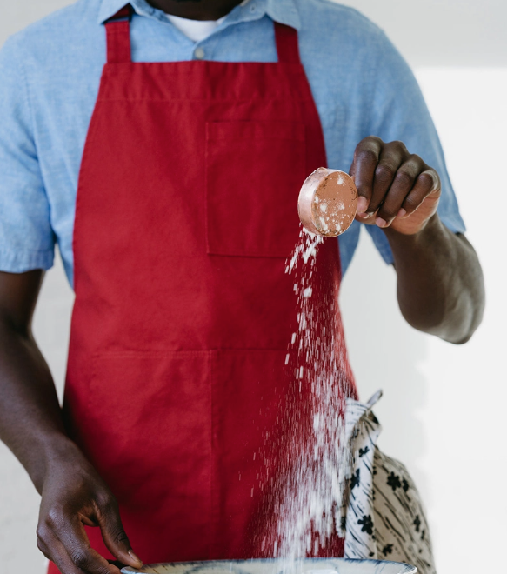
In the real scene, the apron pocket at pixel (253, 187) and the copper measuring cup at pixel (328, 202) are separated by 0.3 metres, point to point.
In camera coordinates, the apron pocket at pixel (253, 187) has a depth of 1.3 metres.
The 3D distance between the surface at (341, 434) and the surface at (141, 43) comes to 0.5 metres.
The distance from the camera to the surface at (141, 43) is 1.4 metres.
